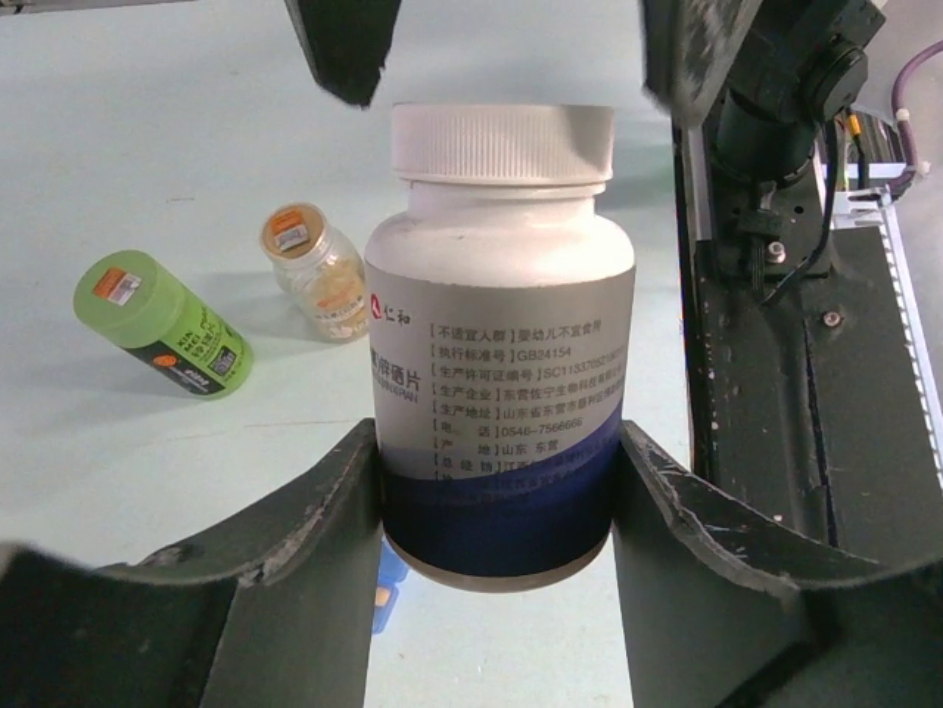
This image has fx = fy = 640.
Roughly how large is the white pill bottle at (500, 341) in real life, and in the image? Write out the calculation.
Actual size ≈ 8.5 cm
Opposite edges: (500, 105), (500, 590)
Size in the image = 590 - 105 = 485 px
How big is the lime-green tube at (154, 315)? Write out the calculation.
Actual size ≈ 11.1 cm
Opposite edges: (88, 271), (246, 376)
Size in the image = sqrt((246 - 88)^2 + (376 - 271)^2) = 190 px
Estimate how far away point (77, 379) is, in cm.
44.6
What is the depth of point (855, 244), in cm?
40.7
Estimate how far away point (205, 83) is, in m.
0.564
